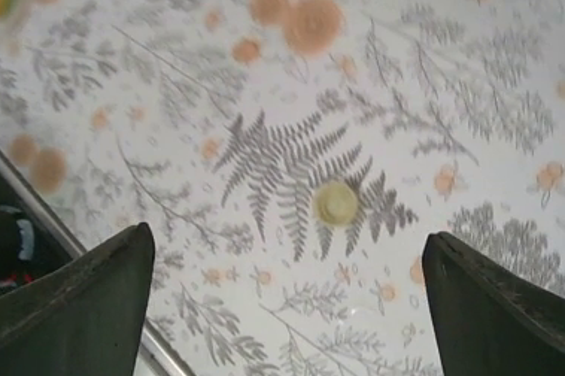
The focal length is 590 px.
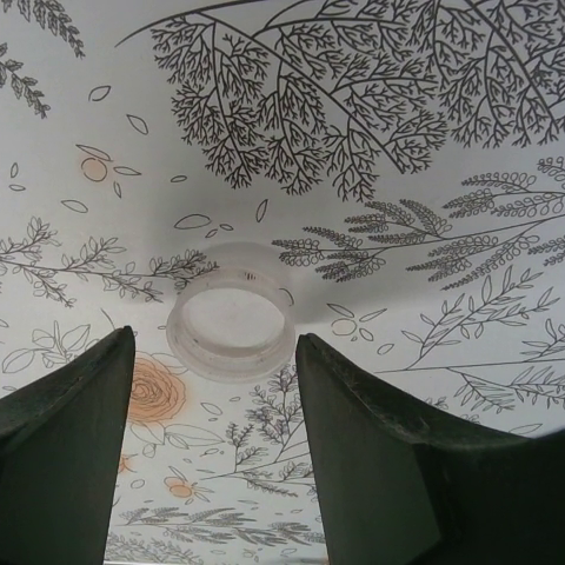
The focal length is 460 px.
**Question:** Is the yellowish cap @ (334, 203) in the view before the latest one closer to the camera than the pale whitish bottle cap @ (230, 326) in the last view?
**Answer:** no

